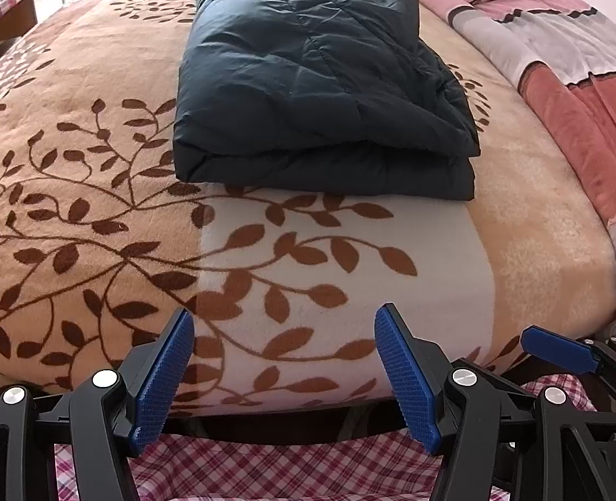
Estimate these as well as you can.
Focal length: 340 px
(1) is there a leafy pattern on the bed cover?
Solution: yes, there is
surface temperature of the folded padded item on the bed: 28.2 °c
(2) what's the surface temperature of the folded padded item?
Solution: its surface temperature is 28.2 °c.
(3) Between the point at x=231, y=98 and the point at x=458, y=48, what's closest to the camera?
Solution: The point at x=231, y=98
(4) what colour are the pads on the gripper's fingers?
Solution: the pads on the gripper's fingers are blue.
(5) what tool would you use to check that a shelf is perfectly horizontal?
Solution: a spirit level
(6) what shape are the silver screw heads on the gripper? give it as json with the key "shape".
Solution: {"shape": "round"}
